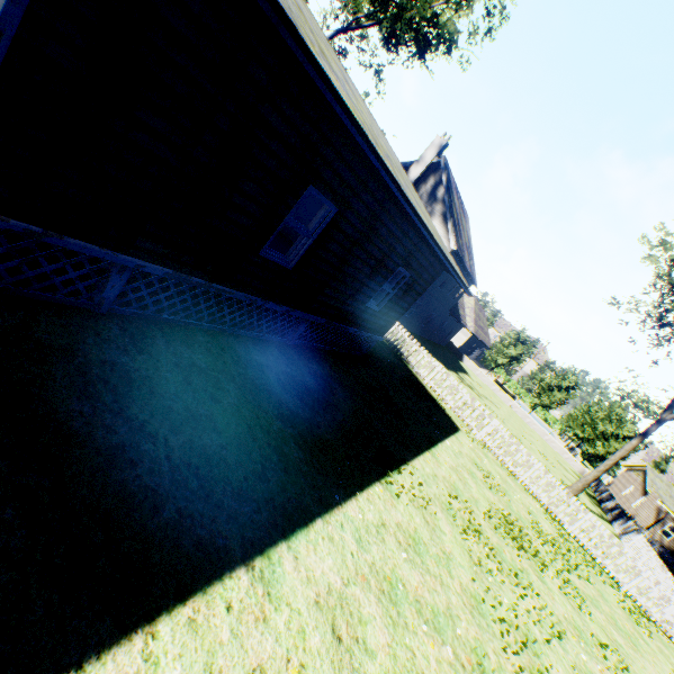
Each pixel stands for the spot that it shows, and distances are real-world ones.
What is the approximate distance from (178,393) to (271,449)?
173cm

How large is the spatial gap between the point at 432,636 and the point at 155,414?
5.02 metres

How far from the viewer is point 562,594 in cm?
956

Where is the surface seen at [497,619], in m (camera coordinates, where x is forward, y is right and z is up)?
(6.60, 2.97, -5.20)

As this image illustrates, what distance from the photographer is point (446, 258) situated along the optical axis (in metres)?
9.23

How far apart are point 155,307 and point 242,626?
493cm

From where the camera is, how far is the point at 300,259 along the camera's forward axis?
25.4 feet

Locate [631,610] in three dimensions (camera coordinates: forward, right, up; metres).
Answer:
(12.75, 10.53, -9.75)

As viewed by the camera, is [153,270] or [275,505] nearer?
[275,505]

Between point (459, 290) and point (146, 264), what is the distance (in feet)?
107

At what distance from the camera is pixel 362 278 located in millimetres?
9961

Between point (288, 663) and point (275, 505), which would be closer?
point (288, 663)

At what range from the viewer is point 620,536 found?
22940mm

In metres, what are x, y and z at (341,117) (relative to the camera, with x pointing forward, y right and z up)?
(4.38, 0.06, 2.67)

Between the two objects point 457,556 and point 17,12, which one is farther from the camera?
point 457,556

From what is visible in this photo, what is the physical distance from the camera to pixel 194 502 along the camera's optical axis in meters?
4.21

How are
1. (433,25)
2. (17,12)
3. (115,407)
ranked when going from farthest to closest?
(433,25), (115,407), (17,12)

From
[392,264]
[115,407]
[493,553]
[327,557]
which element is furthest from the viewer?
[392,264]

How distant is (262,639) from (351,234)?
7.18m

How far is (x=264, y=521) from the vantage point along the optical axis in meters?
4.70

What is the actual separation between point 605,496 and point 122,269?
126ft

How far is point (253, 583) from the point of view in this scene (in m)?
3.94

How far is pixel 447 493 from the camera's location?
9.53 m
